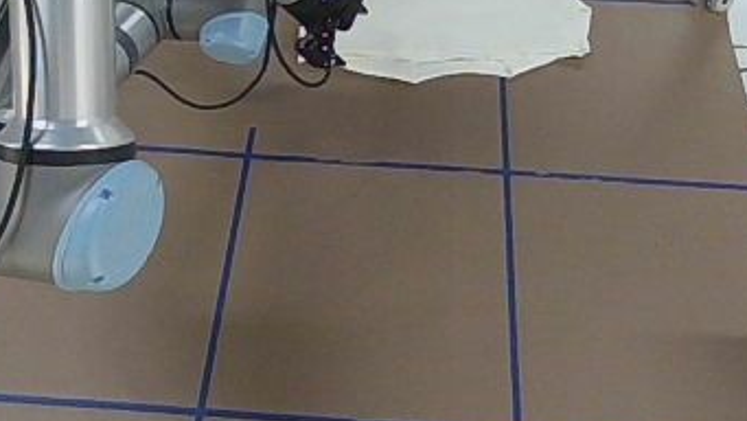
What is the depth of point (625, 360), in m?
1.060
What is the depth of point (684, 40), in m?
1.396
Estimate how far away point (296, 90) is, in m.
1.328
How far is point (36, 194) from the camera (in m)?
0.665
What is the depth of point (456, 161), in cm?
124.4
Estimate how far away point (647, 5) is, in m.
1.447
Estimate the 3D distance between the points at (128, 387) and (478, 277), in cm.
48.9
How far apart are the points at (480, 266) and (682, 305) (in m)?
0.277
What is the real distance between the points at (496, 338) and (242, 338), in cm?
33.7
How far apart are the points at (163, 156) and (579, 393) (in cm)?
69.4
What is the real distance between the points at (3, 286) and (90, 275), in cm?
52.1
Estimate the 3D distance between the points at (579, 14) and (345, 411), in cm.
81.1
